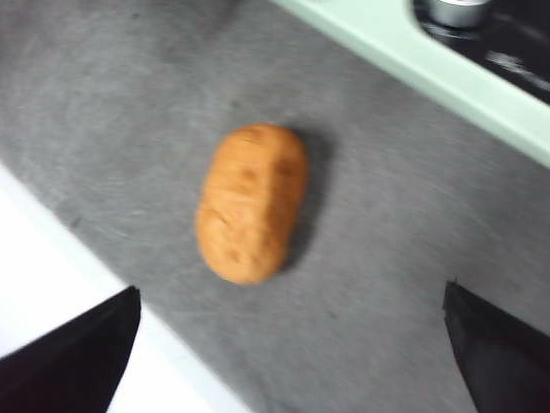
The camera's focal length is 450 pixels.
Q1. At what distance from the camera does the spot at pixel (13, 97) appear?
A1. 362 millimeters.

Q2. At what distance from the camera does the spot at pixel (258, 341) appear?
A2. 279 millimeters.

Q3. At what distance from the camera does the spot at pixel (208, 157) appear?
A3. 305 millimeters.

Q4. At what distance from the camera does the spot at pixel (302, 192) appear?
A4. 267 millimeters.

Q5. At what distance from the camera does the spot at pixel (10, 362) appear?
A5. 86 millimeters.

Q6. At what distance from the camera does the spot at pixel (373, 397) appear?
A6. 255 millimeters.

